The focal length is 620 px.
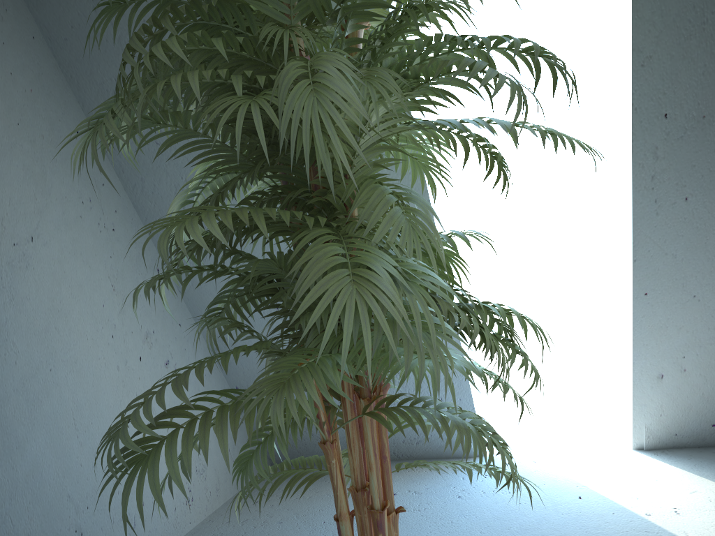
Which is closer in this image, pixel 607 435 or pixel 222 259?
pixel 222 259

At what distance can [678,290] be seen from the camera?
7.44ft

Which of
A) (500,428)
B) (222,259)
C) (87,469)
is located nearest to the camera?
(222,259)

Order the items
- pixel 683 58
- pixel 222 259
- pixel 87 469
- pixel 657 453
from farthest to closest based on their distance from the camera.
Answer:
pixel 657 453, pixel 87 469, pixel 683 58, pixel 222 259

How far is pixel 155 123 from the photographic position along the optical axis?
1.04m

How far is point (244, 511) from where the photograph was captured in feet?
8.59

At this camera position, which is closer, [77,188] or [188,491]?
[77,188]

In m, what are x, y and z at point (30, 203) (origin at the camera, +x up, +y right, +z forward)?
(0.20, -0.99, 1.87)

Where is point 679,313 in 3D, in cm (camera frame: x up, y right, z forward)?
(-17, 121, 233)

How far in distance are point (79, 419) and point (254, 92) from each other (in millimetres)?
1388

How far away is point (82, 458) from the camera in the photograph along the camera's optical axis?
76.8 inches

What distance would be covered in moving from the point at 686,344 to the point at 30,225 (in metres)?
2.37

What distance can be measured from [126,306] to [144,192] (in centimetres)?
43

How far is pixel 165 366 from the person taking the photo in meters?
2.45

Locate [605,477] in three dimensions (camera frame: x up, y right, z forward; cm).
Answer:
(-85, 101, 251)

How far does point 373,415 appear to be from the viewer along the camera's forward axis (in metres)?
1.10

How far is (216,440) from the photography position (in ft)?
9.05

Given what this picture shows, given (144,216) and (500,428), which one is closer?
(144,216)

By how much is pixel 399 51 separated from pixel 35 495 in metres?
1.57

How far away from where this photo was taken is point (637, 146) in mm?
1962

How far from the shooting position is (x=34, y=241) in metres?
1.87

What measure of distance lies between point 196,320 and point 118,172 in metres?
0.74

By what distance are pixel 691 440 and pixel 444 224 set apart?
4.85 ft
